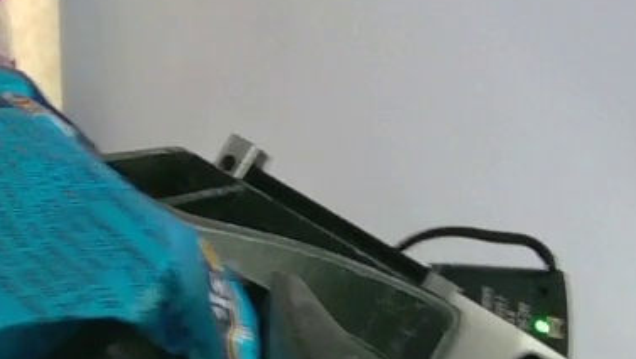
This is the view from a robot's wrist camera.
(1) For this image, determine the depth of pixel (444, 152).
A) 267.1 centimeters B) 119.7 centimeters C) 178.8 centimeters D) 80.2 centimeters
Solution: D)
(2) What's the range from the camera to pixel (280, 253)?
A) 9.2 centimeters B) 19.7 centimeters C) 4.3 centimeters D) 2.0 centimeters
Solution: B)
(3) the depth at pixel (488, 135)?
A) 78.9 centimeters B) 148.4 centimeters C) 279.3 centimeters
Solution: A)
